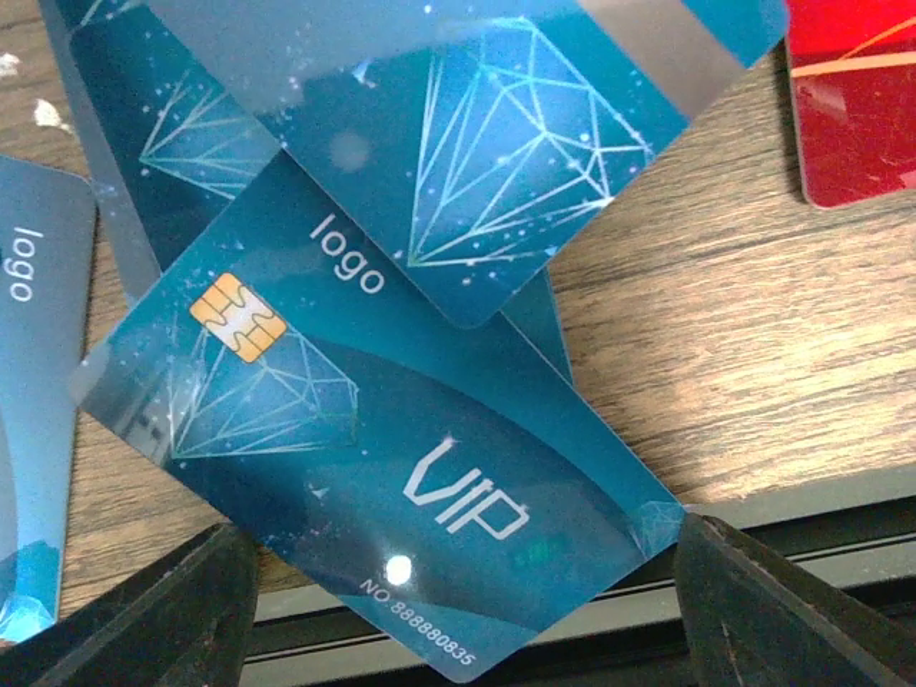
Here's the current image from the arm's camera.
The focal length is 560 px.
Looking at the image, the red card near (850, 46) is positioned relative to the blue card near (411, 457) in this vertical direction: up.
To place the red card near (850, 46) at the blue card near (411, 457), the robot would have to move it horizontally to the left in the image.
